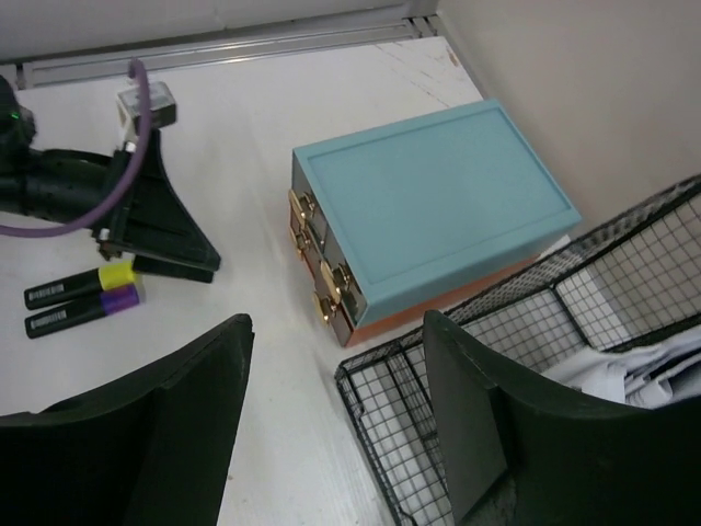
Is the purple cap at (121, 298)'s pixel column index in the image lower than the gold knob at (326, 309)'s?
Yes
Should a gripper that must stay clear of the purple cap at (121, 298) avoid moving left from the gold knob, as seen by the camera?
Yes
